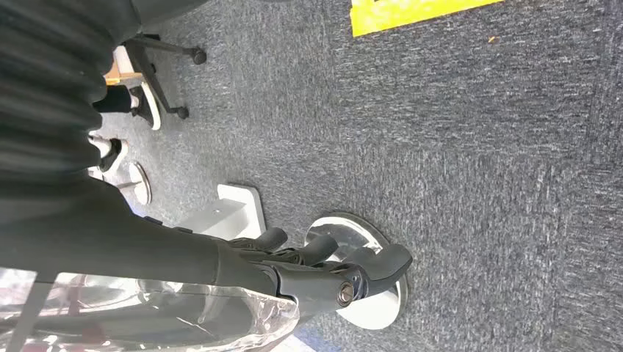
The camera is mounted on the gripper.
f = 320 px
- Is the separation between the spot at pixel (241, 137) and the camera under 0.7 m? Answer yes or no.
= No.
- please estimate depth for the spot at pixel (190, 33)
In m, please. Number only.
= 1.469
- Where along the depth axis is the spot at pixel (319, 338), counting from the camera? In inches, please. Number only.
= 53.7
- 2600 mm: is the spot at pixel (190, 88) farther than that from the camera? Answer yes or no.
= No.
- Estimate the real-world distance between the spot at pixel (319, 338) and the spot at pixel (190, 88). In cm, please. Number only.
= 137.2
